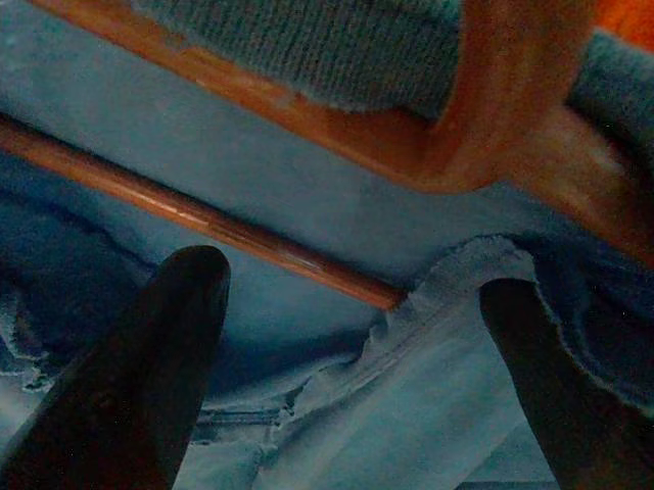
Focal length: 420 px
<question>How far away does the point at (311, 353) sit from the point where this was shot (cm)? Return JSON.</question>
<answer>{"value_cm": 13.2}</answer>
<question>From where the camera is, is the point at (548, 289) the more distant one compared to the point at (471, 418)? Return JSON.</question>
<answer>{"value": false}</answer>
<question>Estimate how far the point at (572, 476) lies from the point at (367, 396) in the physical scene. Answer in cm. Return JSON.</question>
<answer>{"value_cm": 7.9}</answer>
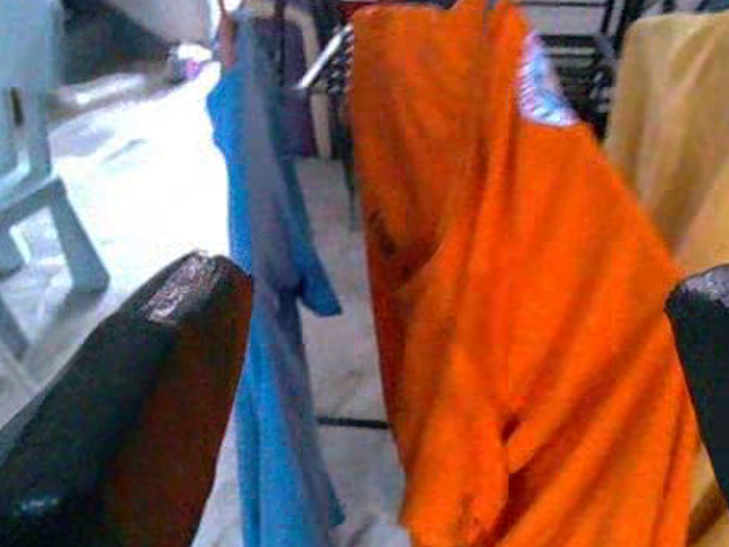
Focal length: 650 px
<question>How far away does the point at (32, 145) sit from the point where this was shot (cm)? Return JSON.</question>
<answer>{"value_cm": 118.0}</answer>
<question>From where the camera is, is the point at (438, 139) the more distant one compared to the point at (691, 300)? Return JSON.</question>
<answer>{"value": true}</answer>
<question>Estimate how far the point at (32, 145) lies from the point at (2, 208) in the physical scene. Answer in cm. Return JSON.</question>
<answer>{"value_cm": 14.1}</answer>
